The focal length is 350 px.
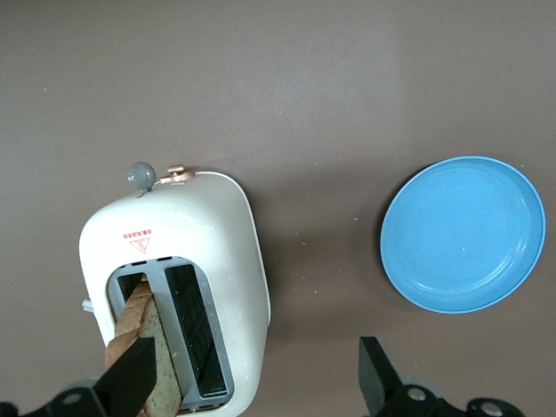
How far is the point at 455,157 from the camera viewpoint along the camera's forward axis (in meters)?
0.41

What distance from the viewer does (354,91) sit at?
403 millimetres

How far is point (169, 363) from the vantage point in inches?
11.70

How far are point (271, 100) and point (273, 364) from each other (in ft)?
1.17

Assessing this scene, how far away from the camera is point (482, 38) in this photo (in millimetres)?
387

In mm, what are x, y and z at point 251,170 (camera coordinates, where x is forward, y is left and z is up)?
(425, 33, 47)

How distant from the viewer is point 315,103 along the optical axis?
1.335ft

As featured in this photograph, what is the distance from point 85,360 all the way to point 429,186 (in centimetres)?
52.6

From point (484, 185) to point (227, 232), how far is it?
322 mm

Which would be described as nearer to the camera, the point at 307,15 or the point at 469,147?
the point at 307,15

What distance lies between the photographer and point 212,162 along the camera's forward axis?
424 millimetres

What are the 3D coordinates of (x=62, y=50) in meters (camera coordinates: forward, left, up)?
(0.402, 0.251, 0.184)

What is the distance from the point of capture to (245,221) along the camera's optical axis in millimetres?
370

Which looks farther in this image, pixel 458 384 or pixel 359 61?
pixel 458 384

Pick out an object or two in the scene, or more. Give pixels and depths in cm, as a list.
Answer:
- cream toaster (220, 237): 28.2 cm
- blue plate (463, 235): 43.0 cm

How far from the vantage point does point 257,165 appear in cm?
42.4

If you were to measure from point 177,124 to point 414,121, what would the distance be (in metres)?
0.28

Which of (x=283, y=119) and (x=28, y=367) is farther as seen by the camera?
(x=28, y=367)
